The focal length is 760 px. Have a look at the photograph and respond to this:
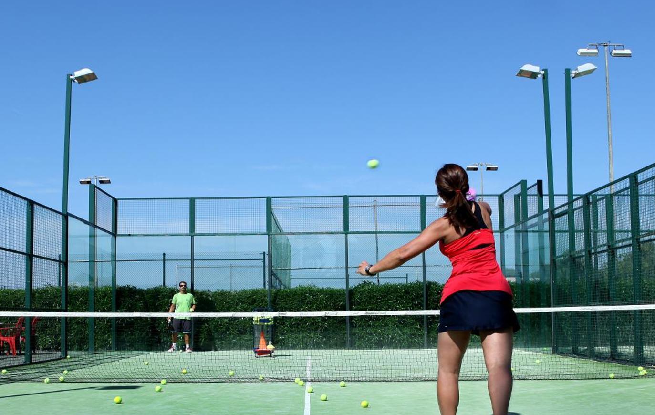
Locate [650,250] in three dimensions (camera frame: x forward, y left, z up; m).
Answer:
(12.34, -5.19, -0.70)

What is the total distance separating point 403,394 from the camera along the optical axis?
879 centimetres

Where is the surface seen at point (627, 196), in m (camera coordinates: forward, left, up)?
(12.98, -5.06, 0.18)

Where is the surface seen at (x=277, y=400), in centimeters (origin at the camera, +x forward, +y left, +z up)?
(834, 55, -214)

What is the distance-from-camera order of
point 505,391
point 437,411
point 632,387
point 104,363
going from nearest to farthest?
point 505,391
point 437,411
point 632,387
point 104,363

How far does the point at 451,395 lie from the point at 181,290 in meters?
14.7

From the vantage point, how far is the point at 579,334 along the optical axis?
15.0 metres

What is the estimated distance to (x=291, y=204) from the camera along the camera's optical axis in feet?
65.2

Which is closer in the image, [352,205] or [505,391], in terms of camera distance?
[505,391]

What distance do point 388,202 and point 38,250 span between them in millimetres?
8995

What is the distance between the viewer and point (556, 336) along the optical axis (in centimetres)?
1624

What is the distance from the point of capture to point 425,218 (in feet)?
66.0

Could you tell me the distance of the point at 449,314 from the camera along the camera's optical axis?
14.7ft

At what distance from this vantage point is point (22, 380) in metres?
11.1

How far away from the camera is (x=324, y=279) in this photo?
20.1 meters

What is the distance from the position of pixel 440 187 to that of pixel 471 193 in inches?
8.1

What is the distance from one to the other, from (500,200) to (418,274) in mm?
2892

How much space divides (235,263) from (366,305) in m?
3.64

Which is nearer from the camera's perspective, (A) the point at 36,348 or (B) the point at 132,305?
(A) the point at 36,348

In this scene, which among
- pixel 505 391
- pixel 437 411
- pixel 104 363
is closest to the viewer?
pixel 505 391

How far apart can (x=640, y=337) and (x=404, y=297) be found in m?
8.44

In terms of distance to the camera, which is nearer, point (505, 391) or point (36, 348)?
point (505, 391)

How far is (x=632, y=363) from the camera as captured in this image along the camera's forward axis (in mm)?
12620
